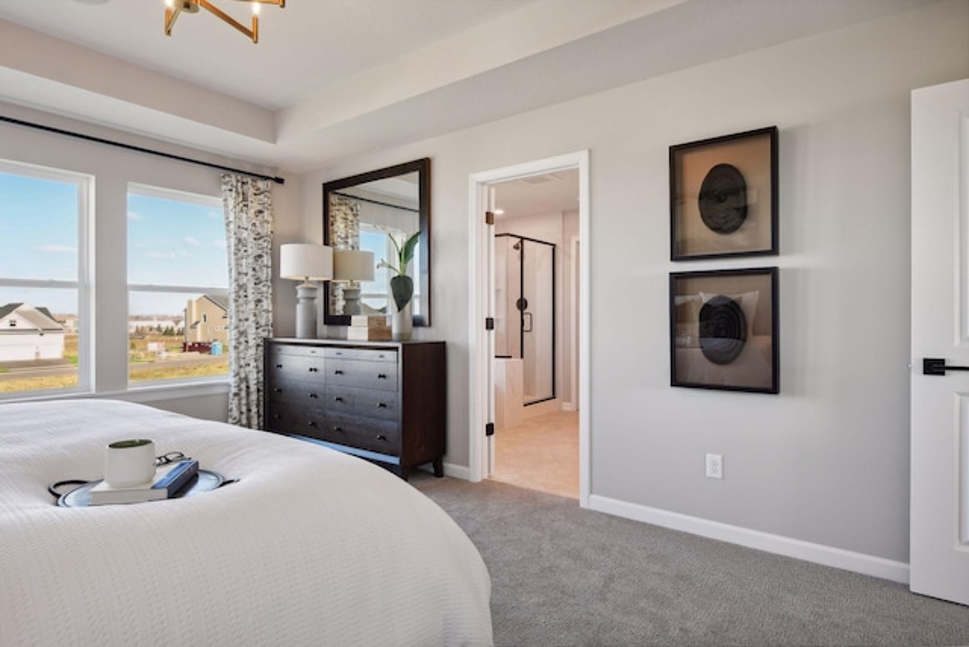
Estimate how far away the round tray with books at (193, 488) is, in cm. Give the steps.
Opposite edges: (57, 500), (233, 481)
True size: about 39.2 cm
Size in the image = sqrt((233 - 57)^2 + (500 - 481)^2) = 177 px
Focal length: about 550 px
Distance from the camera = focal length * true size / size in the image = 550 * 39.2 / 177 = 121.8 cm
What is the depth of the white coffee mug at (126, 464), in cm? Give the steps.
Opposite edges: (104, 465), (155, 466)
True size: about 10.7 cm
Size in the image = sqrt((155 - 104)^2 + (466 - 465)^2) = 51 px
Distance from the camera = focal length * true size / size in the image = 550 * 10.7 / 51 = 115.4 cm
